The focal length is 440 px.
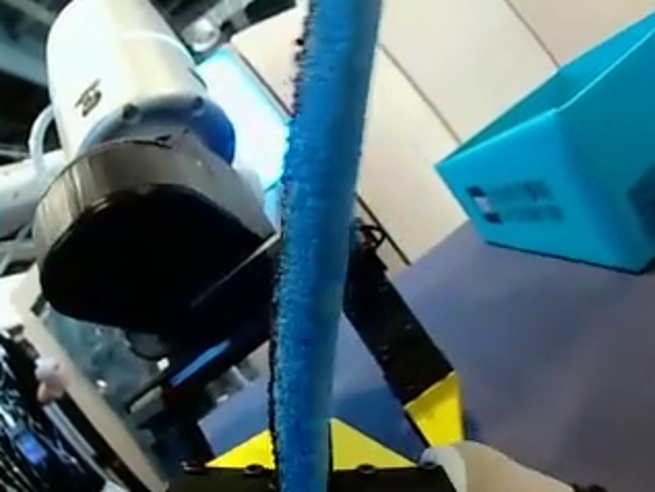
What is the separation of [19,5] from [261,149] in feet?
12.102

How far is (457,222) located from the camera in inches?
80.63

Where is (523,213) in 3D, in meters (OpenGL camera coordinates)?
(0.206, 0.035, -0.424)

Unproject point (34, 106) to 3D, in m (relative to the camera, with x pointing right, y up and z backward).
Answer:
(-3.664, 1.802, -4.373)

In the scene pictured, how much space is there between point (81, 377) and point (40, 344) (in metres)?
0.382

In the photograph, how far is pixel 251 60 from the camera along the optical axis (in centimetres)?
185.0

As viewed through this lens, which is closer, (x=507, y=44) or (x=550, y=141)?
(x=550, y=141)

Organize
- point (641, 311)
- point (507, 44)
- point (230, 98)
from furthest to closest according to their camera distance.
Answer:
point (507, 44), point (230, 98), point (641, 311)

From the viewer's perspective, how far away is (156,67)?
0.205 meters

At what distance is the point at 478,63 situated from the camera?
2084 mm

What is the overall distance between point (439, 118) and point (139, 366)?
2.132 meters

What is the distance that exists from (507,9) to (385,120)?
104.8 centimetres

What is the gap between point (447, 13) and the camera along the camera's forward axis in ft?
6.760

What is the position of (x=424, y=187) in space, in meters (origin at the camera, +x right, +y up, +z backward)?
(0.462, 0.281, -2.026)

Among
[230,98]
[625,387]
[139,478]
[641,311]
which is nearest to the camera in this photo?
[625,387]

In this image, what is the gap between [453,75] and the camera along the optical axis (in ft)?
6.871

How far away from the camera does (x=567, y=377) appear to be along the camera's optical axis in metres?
0.249

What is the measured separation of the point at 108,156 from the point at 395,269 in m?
1.846

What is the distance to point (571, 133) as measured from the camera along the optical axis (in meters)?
0.264

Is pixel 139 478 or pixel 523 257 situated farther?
pixel 139 478

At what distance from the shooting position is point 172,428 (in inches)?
6.63

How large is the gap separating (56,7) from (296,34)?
3480 mm

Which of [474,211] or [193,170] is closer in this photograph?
[193,170]
